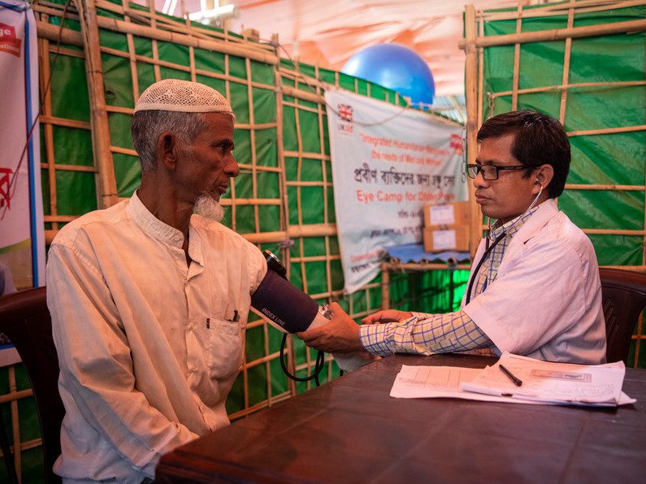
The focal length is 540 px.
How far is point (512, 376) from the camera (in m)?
1.340
